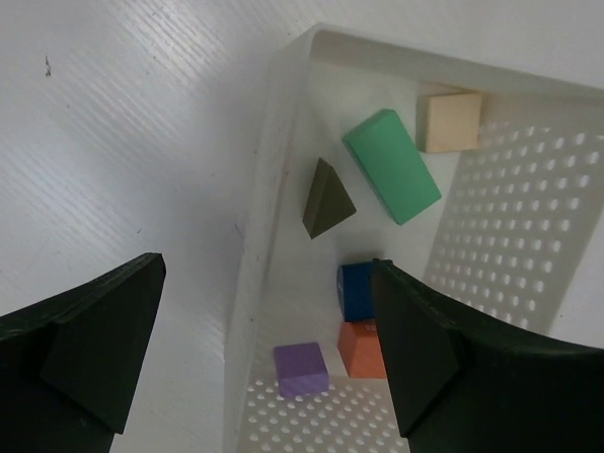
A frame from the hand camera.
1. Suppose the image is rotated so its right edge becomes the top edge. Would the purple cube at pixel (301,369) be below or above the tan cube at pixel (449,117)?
below
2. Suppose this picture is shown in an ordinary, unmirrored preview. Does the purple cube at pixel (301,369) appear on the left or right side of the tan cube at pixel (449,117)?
left
